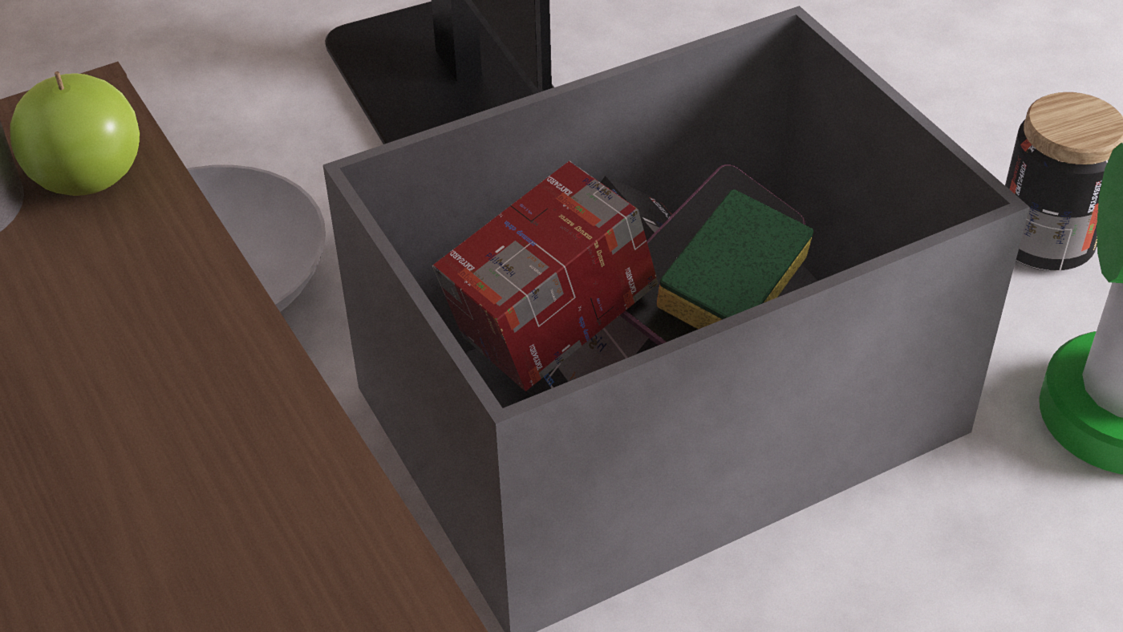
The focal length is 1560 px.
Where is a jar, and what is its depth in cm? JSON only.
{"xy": [1062, 176], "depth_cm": 119.9}
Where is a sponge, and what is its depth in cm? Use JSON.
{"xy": [734, 262], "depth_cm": 101.5}
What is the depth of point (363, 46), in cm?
149.5
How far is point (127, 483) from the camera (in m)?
0.706
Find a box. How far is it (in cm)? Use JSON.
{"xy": [547, 273], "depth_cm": 95.9}
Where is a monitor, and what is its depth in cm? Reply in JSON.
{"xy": [443, 61], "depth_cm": 147.4}
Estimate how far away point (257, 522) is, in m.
0.690
